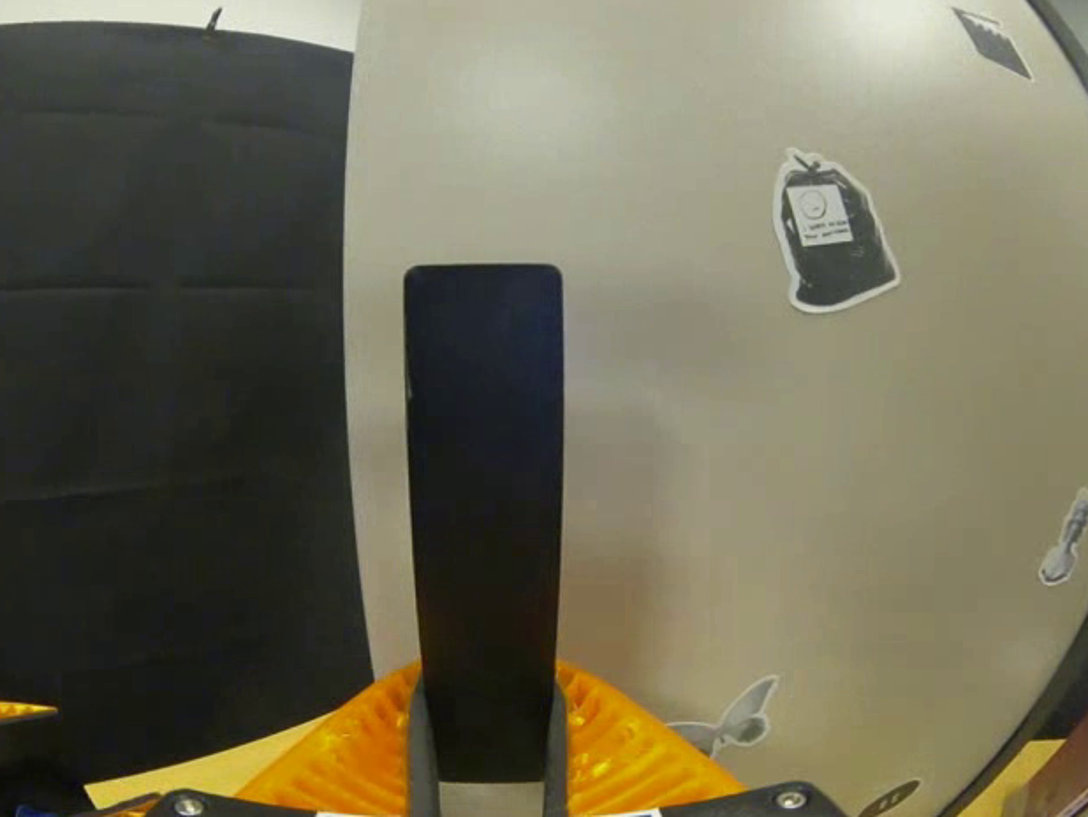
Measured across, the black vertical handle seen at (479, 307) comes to 3.1 cm.
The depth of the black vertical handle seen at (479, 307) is 11.2 cm.
